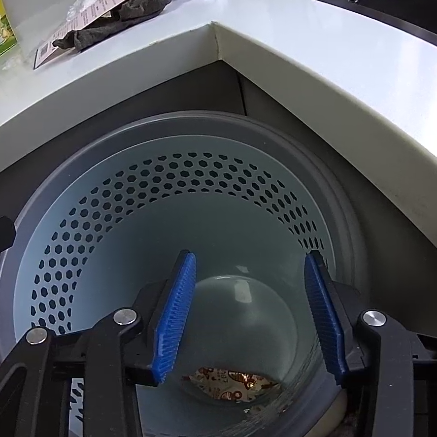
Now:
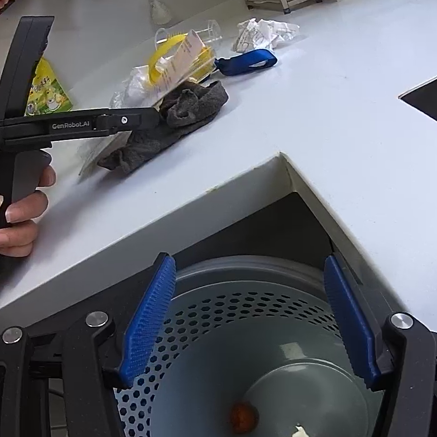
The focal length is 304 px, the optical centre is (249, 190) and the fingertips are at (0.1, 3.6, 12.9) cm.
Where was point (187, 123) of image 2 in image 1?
[136, 15]
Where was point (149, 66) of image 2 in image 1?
out of view
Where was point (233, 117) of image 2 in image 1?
[175, 14]
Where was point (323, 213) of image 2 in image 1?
[254, 53]
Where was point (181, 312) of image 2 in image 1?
[121, 172]
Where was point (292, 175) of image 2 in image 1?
[220, 42]
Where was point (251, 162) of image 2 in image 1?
[189, 27]
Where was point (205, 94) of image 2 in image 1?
out of view
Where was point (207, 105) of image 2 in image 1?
[154, 2]
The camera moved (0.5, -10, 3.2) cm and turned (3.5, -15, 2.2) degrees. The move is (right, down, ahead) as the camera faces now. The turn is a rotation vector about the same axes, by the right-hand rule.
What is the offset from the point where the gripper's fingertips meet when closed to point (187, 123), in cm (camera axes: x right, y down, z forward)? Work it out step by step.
Match in image 1: (136, 15)
Lens distortion: too large to triangulate
Estimated depth ~ 25.1 cm
Right of the camera ~ -5.3 cm
Down from the camera ~ -5.7 cm
Offset = (right, down, depth) - fingertips = (-5.3, -5.7, 25.1) - (0.1, 3.6, 12.9) = (-5.4, -9.3, 12.2) cm
Between the fingers? no
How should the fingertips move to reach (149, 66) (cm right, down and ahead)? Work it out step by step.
Match in image 1: out of view, so can't triangulate
Estimated depth ~ 29.1 cm
Right of the camera ~ -10.6 cm
Down from the camera ~ -13.1 cm
Offset = (right, down, depth) - fingertips = (-10.6, -13.1, 29.1) - (0.1, 3.6, 12.9) = (-10.7, -16.7, 16.2) cm
Between the fingers? no
